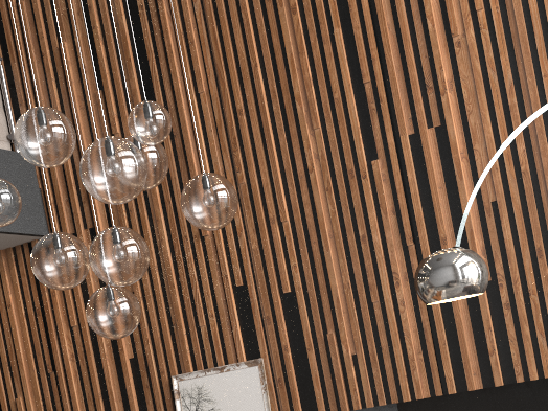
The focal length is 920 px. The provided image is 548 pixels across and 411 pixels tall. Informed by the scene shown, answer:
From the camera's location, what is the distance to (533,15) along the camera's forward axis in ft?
18.1

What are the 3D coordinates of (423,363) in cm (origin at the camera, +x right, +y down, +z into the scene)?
(92, 97, 558)

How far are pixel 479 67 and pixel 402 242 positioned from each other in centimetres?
111

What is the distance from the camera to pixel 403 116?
5777 mm

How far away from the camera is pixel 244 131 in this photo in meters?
6.25

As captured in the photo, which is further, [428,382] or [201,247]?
[201,247]

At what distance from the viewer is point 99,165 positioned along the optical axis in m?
3.27

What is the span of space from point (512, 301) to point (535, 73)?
1.32 meters

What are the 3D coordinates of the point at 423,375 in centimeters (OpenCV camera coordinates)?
(92, 105, 558)

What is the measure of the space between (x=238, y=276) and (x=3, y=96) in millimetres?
2283

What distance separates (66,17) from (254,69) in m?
1.59

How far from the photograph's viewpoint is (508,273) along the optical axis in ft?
17.8

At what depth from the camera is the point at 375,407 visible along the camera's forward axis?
6051 mm

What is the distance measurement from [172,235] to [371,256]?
147 centimetres

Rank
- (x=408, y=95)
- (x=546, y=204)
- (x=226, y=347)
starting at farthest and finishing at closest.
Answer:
(x=226, y=347) → (x=408, y=95) → (x=546, y=204)

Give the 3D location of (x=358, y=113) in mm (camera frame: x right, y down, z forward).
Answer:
(530, -561, 5938)

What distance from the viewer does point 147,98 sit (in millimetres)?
6636

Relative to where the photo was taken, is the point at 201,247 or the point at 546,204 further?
the point at 201,247

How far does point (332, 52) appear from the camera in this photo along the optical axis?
6038 millimetres

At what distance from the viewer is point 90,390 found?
6.67 meters

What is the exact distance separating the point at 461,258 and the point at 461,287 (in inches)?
4.7

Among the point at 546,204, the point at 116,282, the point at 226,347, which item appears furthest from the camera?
the point at 226,347
